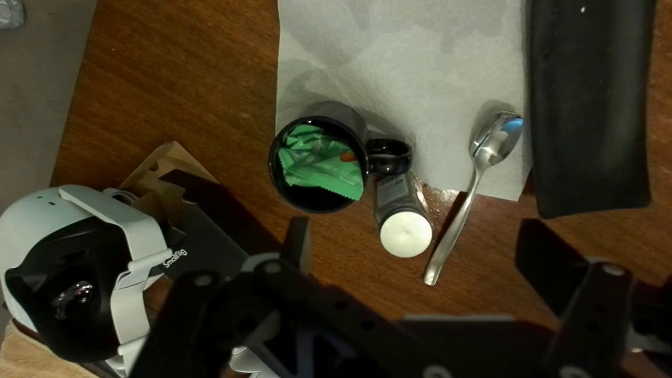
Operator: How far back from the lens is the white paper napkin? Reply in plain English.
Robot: Looking through the camera, the white paper napkin is about 36.2 cm away.
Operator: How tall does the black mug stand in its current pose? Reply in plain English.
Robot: In this pose, the height of the black mug is 9.3 cm.
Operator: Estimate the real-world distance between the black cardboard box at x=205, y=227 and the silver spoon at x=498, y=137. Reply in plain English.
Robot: The real-world distance between the black cardboard box at x=205, y=227 and the silver spoon at x=498, y=137 is approximately 28.5 cm.
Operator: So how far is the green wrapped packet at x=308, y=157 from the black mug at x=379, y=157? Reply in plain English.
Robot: As the crow flies, the green wrapped packet at x=308, y=157 to the black mug at x=379, y=157 is 6.2 cm.
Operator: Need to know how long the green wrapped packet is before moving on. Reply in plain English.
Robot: The real-world length of the green wrapped packet comes to approximately 7.1 cm.
